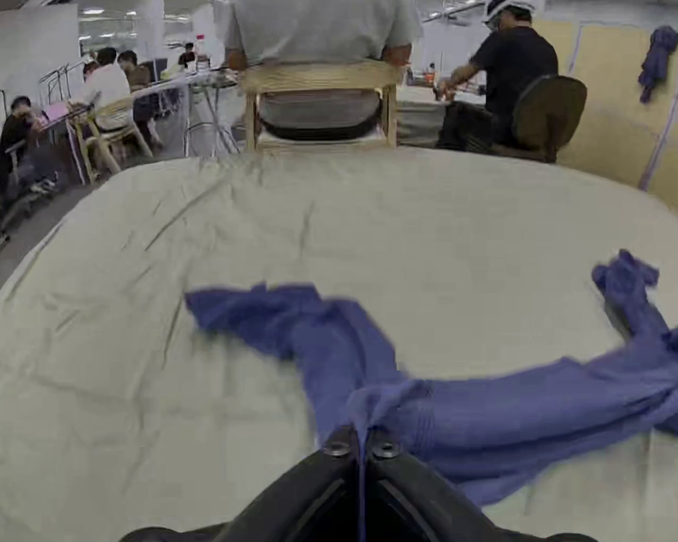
Operator: Point (614, 334) is how far from the camera?
Robot: 253 mm
Operator: Which one is closer to the lens, point (125, 426) or point (586, 169), in this image?
Robot: point (125, 426)
Operator: I need to know which of point (383, 139) and point (261, 303) is farther from the camera.
Robot: point (383, 139)
Operator: Give me the depth of point (161, 411).
Robot: 214 mm
Operator: Please compute the straight-line distance between point (261, 303) and point (125, 426).
Robot: 169 mm
